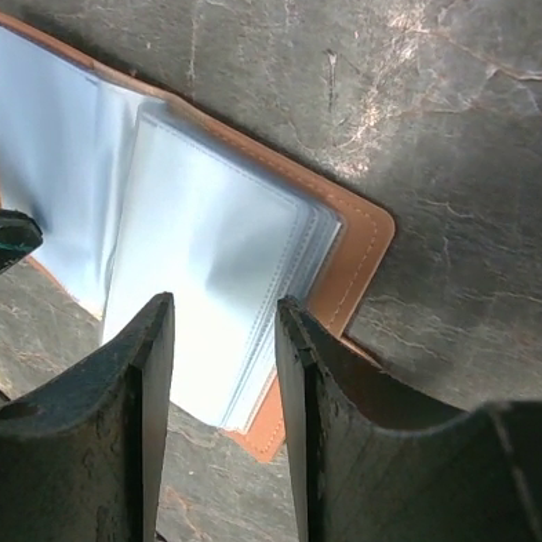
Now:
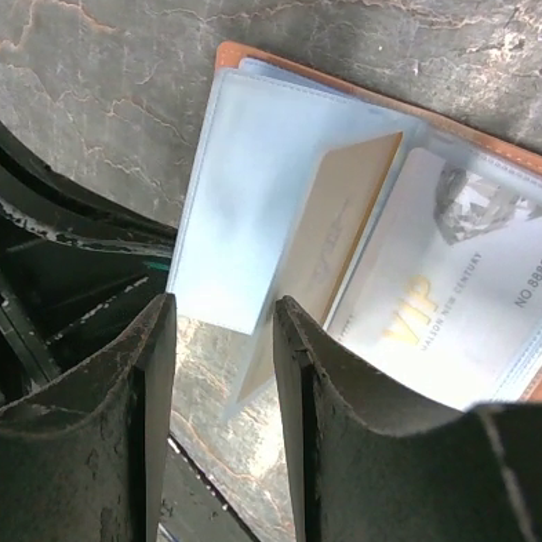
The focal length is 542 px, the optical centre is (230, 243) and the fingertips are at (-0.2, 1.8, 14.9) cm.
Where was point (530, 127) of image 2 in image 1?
[198, 39]
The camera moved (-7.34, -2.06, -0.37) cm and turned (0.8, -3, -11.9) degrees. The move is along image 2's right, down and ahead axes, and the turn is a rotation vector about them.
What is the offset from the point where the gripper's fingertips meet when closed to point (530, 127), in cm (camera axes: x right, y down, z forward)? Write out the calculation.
In image 1: (198, 39)
Lens distortion: small
Corrected for the turn = (198, 39) rotated by (-0.8, 3, 11.9) degrees = (268, 48)
Disparity in x = 268 - 530 = -262 px
Pixels from centre = 268 - 230 = 38 px
Depth = (focal length * move right - pixels from centre * move ahead) / disparity = (542 * (-7.34) - 38 * (-0.37)) / (-262) = (-3978.28 - (-14.06)) / (-262) = -3964.22 / (-262) = 15.1 cm
Right of the camera = (x - centre x) * depth / focal length = (530 - 230) * 15.1 / 542 = 8.4 cm
Down from the camera = (y - centre y) * depth / focal length = (127 - 243) * 15.1 / 542 = -3.2 cm
Offset = (right, down, depth) - fingertips = (8.4, -3.2, 15.1) - (-0.2, 1.8, 14.9) = (8.6, -5.0, 0.2) cm
If I closed now, would that point be between the fingertips? no
